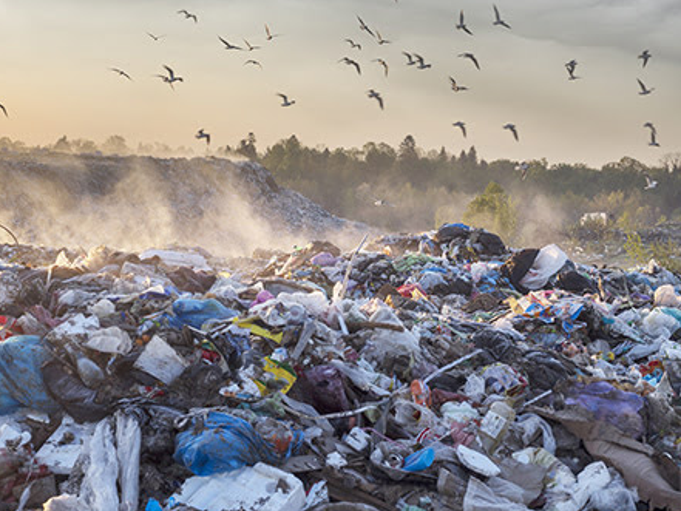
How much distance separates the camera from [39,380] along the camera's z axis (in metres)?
3.90

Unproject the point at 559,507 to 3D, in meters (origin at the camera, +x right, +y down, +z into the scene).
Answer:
(1.09, 1.25, 3.47)

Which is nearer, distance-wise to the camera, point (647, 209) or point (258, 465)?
point (258, 465)

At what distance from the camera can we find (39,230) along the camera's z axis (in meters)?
23.5

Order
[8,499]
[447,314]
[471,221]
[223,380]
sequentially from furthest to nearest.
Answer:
[471,221], [447,314], [223,380], [8,499]

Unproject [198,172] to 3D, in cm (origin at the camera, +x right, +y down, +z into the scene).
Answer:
(-563, -333, 2830)

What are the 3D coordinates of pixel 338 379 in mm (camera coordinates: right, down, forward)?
(-6, 741, 4246)

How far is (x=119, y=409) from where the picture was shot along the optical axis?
373 cm

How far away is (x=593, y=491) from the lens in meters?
3.56

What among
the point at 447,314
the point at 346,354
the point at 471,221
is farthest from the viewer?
the point at 471,221

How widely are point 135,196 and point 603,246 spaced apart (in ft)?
55.6

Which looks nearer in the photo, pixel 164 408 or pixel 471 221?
pixel 164 408

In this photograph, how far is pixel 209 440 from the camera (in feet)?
11.3

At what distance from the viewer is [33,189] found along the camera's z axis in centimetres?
2483

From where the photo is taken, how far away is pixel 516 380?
4.69 meters

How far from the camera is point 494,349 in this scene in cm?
526

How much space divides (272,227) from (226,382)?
2187cm

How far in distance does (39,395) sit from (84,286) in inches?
64.3

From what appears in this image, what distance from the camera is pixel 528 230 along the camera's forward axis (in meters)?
24.4

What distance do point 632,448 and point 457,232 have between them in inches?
307

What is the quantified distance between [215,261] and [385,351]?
9.32m

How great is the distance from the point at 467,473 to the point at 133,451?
66.5 inches

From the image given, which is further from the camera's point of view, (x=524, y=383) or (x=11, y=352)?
(x=524, y=383)
